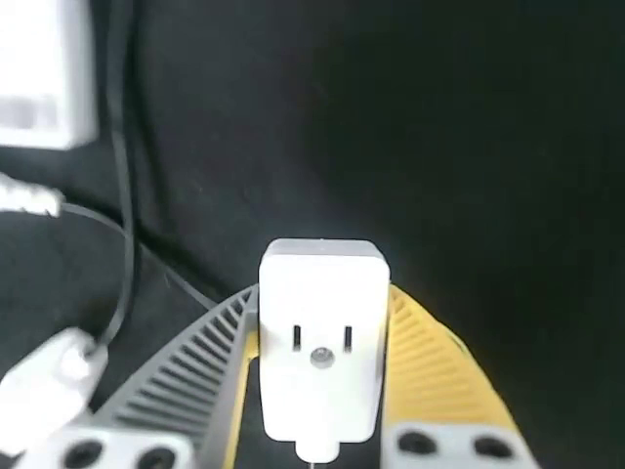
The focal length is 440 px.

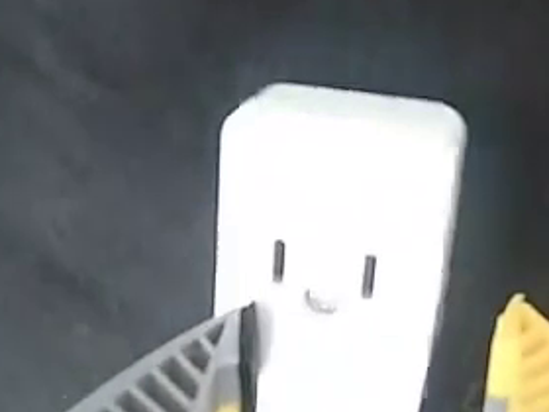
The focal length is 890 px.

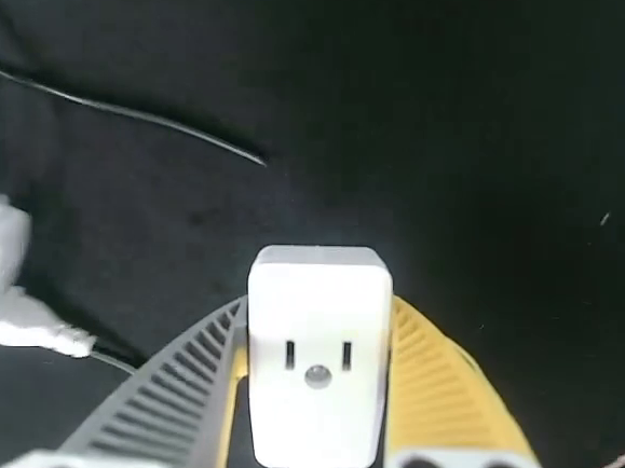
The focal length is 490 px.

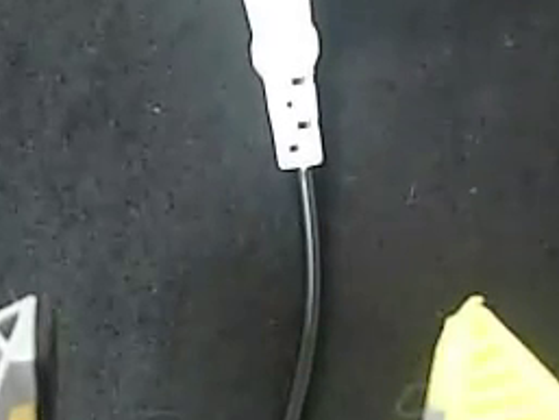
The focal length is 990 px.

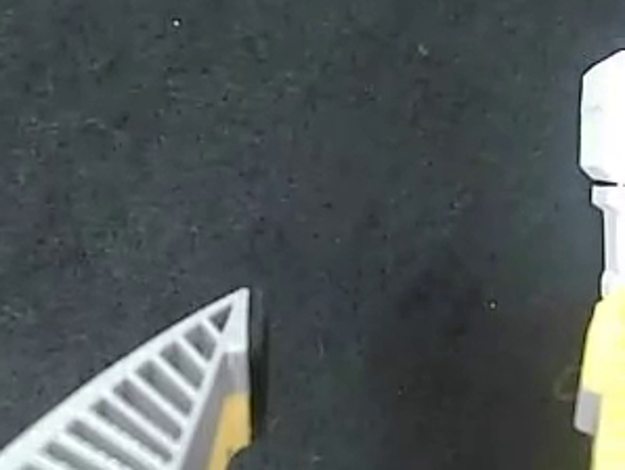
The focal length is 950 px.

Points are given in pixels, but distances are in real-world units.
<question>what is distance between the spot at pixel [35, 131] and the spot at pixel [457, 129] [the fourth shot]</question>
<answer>73 mm.</answer>
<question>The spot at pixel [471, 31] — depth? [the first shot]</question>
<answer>131 mm.</answer>
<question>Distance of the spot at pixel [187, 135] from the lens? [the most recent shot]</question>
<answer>171 mm.</answer>
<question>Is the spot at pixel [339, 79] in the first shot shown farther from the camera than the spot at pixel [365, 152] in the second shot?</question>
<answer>Yep.</answer>
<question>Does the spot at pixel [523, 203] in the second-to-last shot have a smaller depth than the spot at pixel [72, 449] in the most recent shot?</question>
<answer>Nope.</answer>
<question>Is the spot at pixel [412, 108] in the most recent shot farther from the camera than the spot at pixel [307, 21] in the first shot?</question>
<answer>Yep.</answer>
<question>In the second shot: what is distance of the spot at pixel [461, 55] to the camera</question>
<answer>128 mm.</answer>
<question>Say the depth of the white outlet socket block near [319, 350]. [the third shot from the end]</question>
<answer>116 mm.</answer>
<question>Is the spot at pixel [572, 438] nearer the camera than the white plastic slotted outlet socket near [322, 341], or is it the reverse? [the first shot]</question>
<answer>The white plastic slotted outlet socket near [322, 341].</answer>
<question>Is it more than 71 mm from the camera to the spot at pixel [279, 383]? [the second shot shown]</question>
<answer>Yep.</answer>
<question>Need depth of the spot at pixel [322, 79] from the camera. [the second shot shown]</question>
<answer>130 mm.</answer>
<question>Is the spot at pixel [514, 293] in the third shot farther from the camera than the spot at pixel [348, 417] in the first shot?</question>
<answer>Yep.</answer>
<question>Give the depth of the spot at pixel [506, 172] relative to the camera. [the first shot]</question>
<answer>148 mm.</answer>
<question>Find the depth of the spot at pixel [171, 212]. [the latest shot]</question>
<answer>171 mm.</answer>
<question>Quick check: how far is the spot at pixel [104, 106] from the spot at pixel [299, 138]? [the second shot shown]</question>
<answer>35 mm.</answer>
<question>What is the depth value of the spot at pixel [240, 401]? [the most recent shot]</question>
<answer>121 mm.</answer>
